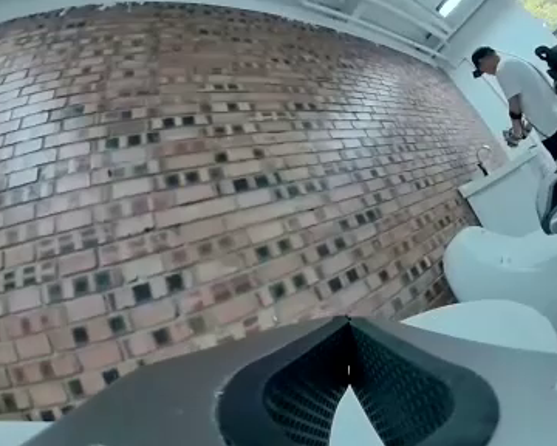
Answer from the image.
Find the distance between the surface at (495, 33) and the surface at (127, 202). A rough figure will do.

roughly 3840 millimetres

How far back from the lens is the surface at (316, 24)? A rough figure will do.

roughly 1227 millimetres

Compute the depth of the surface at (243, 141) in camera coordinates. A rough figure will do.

roughly 825 millimetres

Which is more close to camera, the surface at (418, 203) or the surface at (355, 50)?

the surface at (418, 203)

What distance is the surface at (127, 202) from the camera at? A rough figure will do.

roughly 671 millimetres

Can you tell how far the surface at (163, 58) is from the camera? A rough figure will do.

roughly 822 millimetres

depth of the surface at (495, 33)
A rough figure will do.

roughly 1476 millimetres

